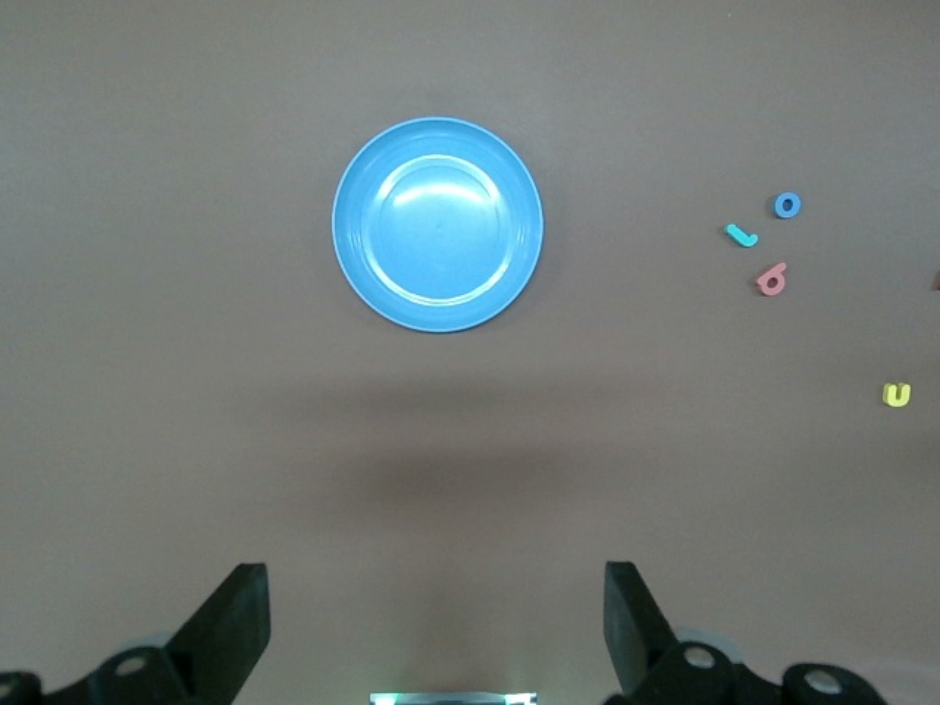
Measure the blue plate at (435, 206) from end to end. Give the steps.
Actual size ≈ 19.9 cm
Opposite edges: (438, 118), (438, 331)
Size in the image = 331 − 118 = 213 px
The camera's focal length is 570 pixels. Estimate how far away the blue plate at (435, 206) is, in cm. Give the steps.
Distance from the camera = focal length × actual size / size in the image = 570 × 19.9 / 213 = 53.3 cm
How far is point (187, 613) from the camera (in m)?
0.632
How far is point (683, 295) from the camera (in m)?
0.575
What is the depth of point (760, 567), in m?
0.633
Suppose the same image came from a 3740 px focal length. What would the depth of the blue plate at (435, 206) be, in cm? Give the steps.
Distance from the camera = focal length × actual size / size in the image = 3740 × 19.9 / 213 = 349.4 cm
